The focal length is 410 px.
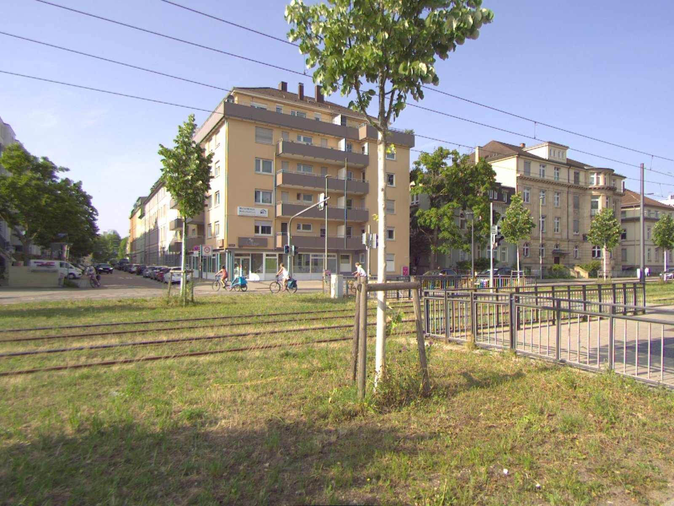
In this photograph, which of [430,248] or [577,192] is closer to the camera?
[430,248]

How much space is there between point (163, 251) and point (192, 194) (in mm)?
56558

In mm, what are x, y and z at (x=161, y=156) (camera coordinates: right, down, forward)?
(-6127, -3215, 14514)

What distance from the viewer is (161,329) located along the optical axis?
935cm

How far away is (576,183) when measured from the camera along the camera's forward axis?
2528 inches

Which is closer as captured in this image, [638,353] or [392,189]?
[638,353]

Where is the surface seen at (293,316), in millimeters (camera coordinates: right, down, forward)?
(-1187, 1661, 11229)

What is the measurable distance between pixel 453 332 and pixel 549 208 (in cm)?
6103

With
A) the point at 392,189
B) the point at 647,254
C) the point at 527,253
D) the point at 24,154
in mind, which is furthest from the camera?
the point at 647,254

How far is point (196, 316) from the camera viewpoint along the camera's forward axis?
11.2 m

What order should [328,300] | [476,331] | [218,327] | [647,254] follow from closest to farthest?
[476,331] → [218,327] → [328,300] → [647,254]

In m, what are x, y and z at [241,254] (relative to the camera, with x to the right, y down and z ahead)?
(-9.00, 0.15, 39.15)

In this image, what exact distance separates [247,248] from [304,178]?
825 centimetres

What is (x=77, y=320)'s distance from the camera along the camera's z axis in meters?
10.5

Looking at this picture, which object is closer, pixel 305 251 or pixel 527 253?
pixel 305 251

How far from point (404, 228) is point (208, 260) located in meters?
20.8

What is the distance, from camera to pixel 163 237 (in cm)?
6665

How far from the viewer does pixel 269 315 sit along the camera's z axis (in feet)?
38.3

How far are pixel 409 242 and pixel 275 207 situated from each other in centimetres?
1837

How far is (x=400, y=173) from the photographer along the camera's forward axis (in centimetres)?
4501

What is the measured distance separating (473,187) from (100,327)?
162 feet

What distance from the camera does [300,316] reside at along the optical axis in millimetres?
11403

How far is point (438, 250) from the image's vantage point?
51.4 meters
